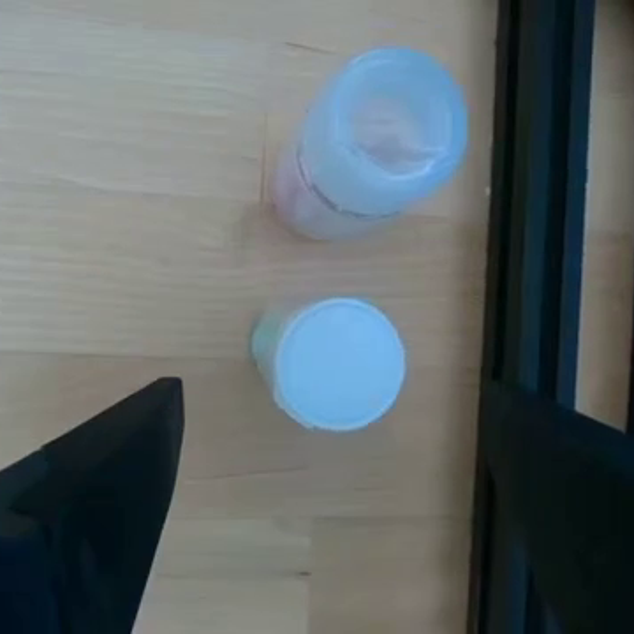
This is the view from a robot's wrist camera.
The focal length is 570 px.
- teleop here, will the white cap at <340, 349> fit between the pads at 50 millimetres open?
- Yep.
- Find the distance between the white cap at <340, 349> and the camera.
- 0.108 metres.
